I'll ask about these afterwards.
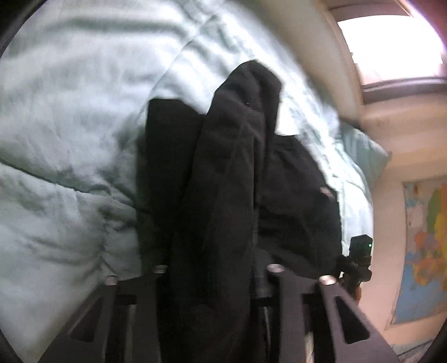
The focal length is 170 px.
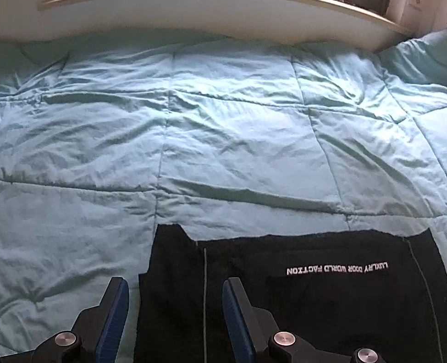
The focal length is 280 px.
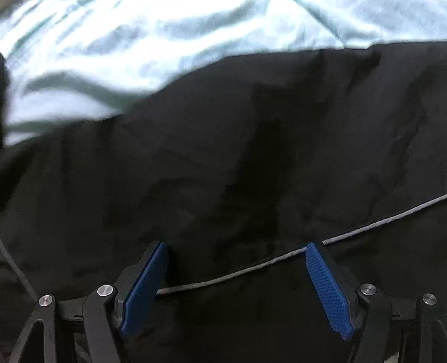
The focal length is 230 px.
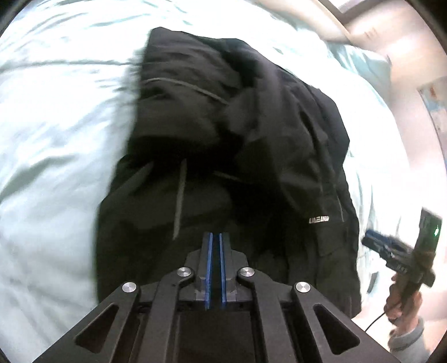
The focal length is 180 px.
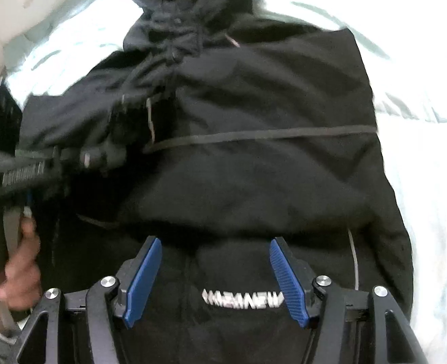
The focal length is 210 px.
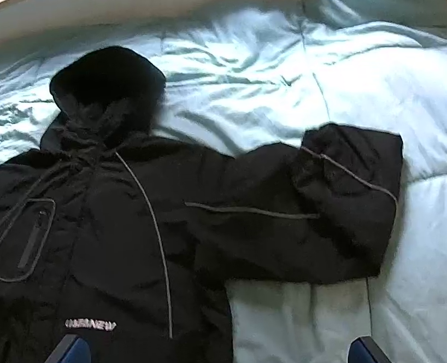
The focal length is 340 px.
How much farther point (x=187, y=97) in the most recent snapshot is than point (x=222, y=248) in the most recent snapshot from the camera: 10 in.
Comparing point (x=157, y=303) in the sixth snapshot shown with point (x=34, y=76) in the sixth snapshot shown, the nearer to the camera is point (x=157, y=303) in the sixth snapshot shown.
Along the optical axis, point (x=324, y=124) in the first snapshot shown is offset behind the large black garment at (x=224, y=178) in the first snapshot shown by 17 in.
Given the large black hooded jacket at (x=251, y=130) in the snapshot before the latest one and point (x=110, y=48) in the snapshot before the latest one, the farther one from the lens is point (x=110, y=48) in the snapshot before the latest one.
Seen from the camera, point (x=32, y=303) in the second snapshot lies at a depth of 13 in.
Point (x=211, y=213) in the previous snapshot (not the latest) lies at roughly 7 in from the camera.
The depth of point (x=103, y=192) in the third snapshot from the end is 6 in.
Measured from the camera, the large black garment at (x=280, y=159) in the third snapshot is 6 in away.
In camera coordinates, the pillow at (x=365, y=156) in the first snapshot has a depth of 26 in.
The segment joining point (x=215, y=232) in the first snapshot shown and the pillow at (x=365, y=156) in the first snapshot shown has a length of 38 in.
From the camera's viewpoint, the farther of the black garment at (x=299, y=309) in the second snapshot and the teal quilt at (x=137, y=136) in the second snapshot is the teal quilt.
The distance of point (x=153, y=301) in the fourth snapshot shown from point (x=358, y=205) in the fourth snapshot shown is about 25 in.
